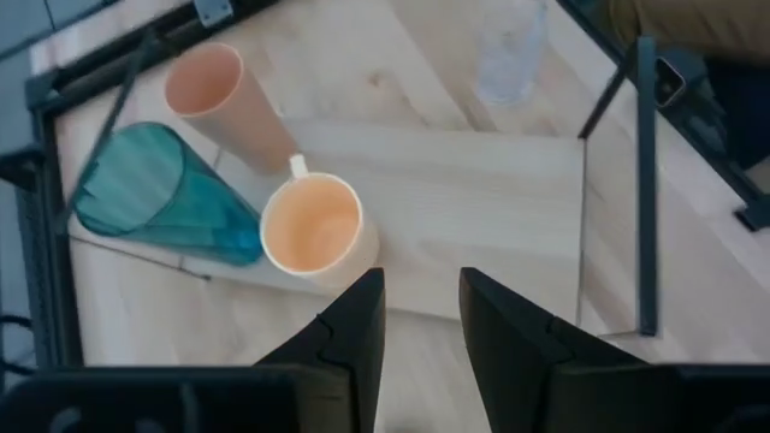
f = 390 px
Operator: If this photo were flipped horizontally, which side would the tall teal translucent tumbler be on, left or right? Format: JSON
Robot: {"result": "right"}
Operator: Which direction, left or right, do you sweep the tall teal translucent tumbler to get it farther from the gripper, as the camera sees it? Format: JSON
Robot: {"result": "left"}
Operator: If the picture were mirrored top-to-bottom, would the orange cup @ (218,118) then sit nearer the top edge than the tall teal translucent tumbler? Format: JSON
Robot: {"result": "no"}
